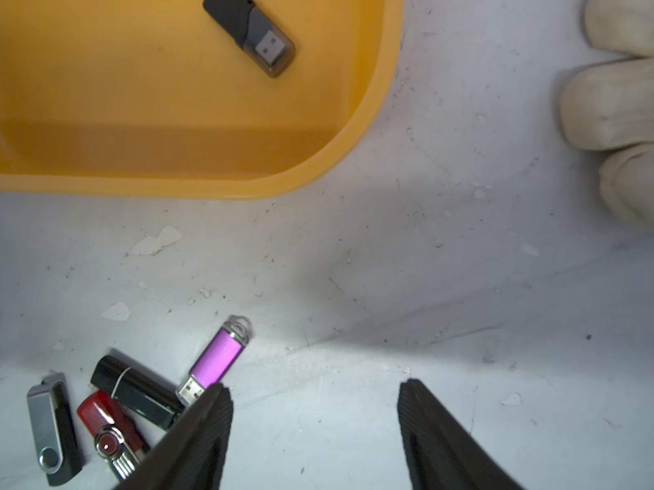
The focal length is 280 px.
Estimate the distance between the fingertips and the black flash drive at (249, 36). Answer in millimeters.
around 160 mm
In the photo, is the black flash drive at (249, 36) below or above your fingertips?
above
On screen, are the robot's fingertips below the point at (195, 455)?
no
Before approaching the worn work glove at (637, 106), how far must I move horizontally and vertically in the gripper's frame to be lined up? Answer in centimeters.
right: 14.4 cm and up: 8.3 cm
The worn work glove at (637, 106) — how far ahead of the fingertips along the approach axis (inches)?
around 2.9 in
